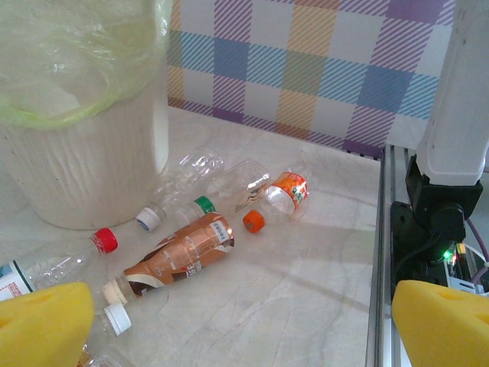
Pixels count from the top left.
how much distance between gripper fingers and the bin @ (x=76, y=168)
(A) 67.5 centimeters
(B) 33.1 centimeters
(C) 16.2 centimeters
-> B
How far forward of the tool tip is the brown-label bottle @ (x=179, y=252), along the tool axis?
(A) 41.2 centimeters
(B) 21.5 centimeters
-> B
Does the end effector need a leftward or rightward shift to align with the brown-label bottle @ (x=179, y=252)?
(A) right
(B) left
-> B
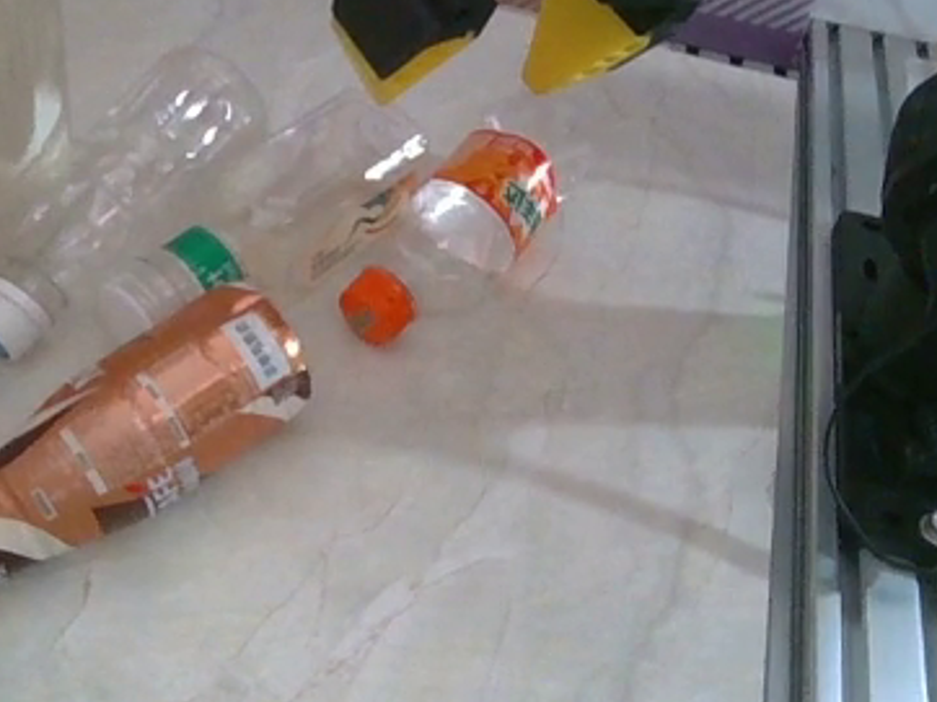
how much distance between gripper fingers and the orange-label bottle @ (x=487, y=205)
(A) 63.6 centimeters
(B) 36.0 centimeters
-> B
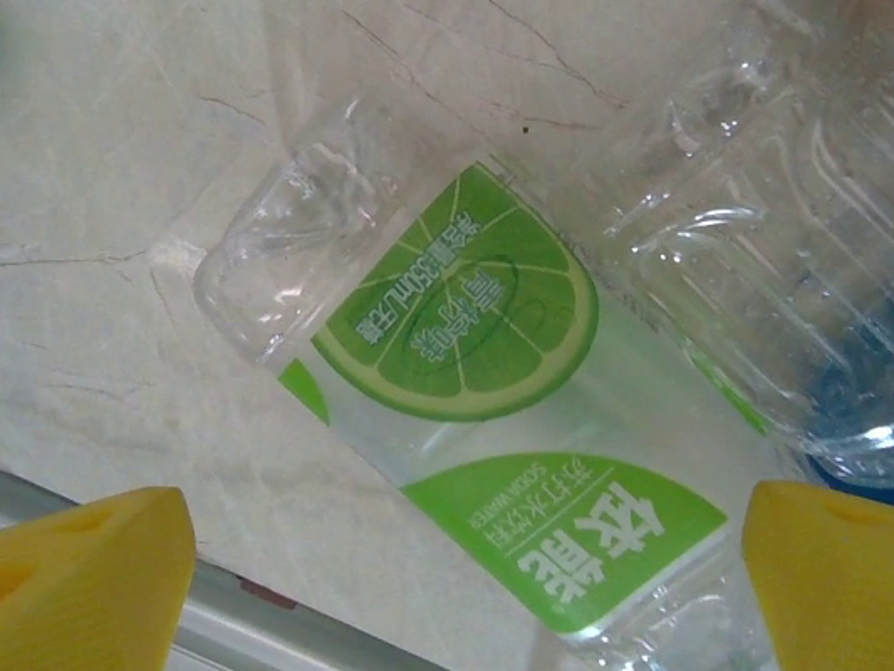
how much distance between gripper fingers and the green-labelled bottle @ (x=478, y=353)
(A) 1.2 centimeters
(B) 0.6 centimeters
(C) 2.6 centimeters
(D) 5.4 centimeters
-> C
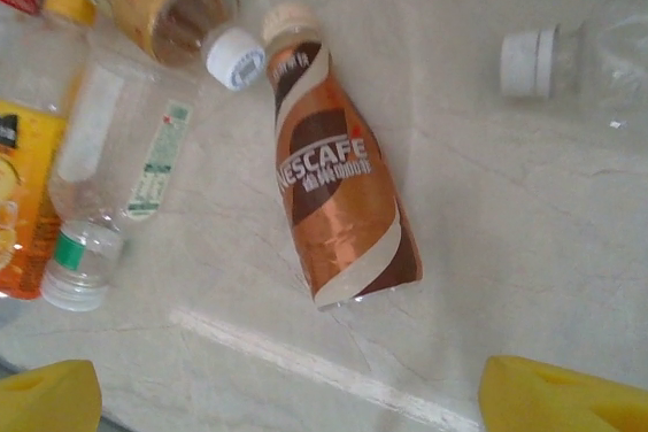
how much distance between gripper fingers and the orange juice bottle @ (x=10, y=199)
(A) 25.7 centimeters
(B) 39.8 centimeters
(C) 95.8 centimeters
(D) 61.8 centimeters
-> A
